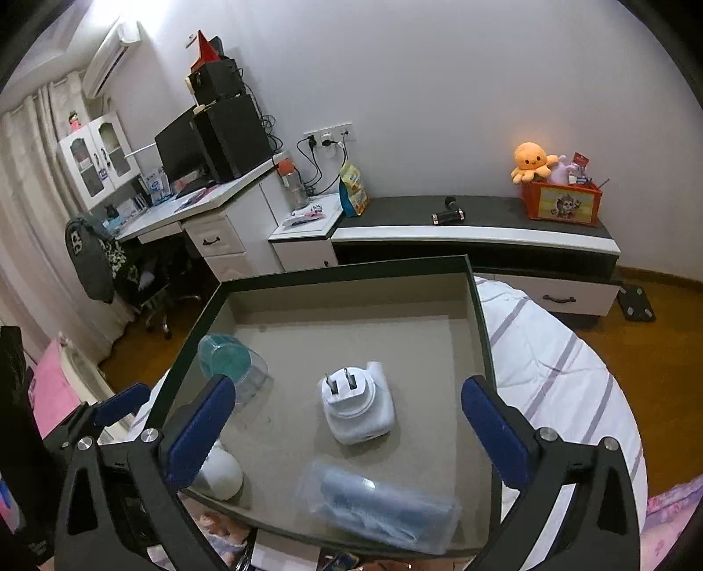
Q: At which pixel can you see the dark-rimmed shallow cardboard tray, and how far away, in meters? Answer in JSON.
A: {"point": [477, 316], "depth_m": 0.190}
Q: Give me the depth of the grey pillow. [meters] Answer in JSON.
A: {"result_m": null}
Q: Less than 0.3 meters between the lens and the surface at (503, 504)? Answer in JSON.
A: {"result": true}
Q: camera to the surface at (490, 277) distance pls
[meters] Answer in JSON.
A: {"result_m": 0.902}
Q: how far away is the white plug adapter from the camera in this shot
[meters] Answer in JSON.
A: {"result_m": 0.160}
